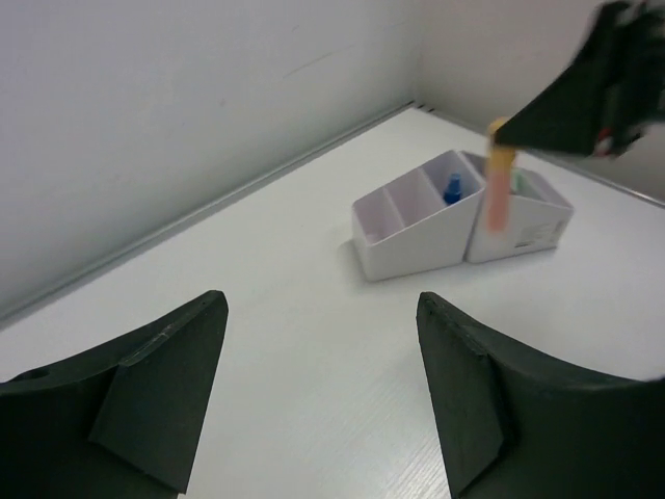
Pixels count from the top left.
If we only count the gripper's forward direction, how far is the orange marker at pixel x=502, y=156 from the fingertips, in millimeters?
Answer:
219 mm
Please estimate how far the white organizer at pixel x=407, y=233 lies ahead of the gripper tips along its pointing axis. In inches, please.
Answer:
10.2 in
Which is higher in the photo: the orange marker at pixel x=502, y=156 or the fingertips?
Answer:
the orange marker at pixel x=502, y=156
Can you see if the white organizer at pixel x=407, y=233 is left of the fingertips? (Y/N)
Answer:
N
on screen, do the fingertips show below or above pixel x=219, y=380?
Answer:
above
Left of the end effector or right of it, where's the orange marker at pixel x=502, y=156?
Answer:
right
